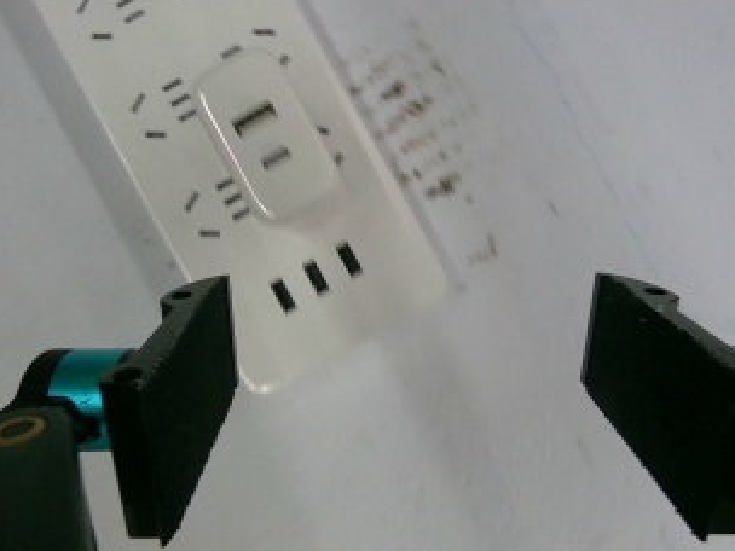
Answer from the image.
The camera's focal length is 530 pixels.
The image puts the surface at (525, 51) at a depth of 22.4 centimetres.
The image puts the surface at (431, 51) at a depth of 22.4 centimetres.
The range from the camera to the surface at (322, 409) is 22.5 centimetres.
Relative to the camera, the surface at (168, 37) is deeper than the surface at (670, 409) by 11.1 centimetres.
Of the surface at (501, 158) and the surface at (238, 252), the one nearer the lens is the surface at (238, 252).
